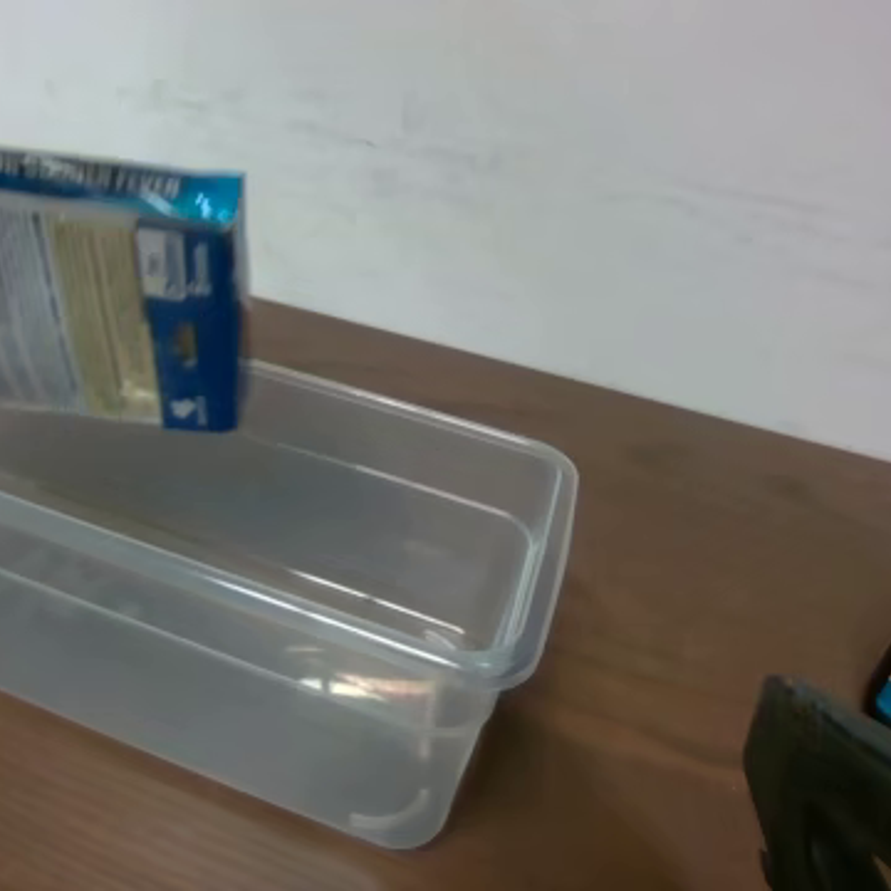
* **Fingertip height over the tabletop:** 0.167 metres.
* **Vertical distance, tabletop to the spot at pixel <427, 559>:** 0.024 metres.
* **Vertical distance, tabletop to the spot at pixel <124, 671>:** 0.031 metres.
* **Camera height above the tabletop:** 0.245 metres.
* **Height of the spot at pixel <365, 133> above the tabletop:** 0.144 metres.
